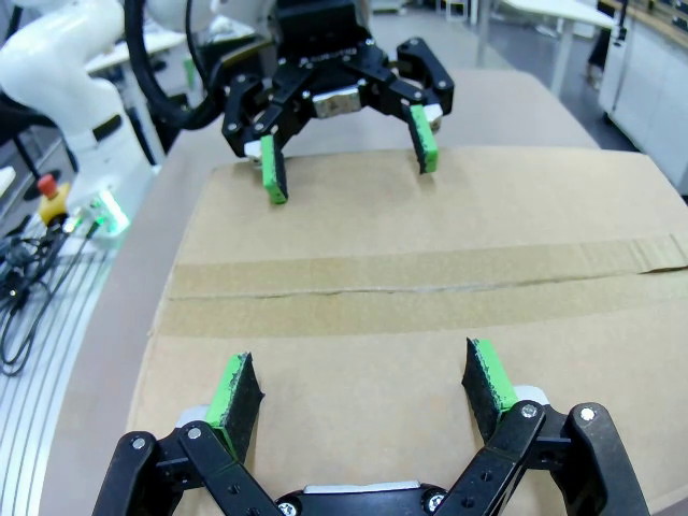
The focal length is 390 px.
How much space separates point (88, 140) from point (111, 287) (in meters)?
0.30

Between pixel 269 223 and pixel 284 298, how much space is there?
111 millimetres

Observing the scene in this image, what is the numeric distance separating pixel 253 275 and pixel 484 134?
1.395 feet

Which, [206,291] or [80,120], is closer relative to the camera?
[206,291]

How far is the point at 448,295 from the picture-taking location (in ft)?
0.61

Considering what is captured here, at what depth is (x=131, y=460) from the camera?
86 mm

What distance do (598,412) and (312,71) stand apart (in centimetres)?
29.1

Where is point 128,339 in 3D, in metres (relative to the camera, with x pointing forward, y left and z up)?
(0.337, 0.202, -0.067)

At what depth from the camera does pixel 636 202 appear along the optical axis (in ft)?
0.74

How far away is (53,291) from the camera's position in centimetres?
60.6

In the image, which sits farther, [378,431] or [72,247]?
[72,247]

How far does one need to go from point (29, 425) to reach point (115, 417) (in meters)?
0.35

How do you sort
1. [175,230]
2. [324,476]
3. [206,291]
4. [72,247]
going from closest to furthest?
[324,476] < [206,291] < [175,230] < [72,247]

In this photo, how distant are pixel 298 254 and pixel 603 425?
170 millimetres

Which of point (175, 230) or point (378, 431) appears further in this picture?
point (175, 230)

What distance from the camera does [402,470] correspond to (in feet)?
0.44

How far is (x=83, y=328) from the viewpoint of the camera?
0.55m

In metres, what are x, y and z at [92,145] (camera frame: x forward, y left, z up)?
(0.527, 0.396, 0.201)

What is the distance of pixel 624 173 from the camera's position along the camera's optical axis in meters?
0.25

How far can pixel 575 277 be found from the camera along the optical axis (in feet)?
0.60

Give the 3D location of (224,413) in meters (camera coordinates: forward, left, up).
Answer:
(0.116, 0.036, -0.046)

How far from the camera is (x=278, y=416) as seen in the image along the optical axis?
0.15 metres

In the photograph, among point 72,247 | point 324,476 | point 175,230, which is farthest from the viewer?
point 72,247
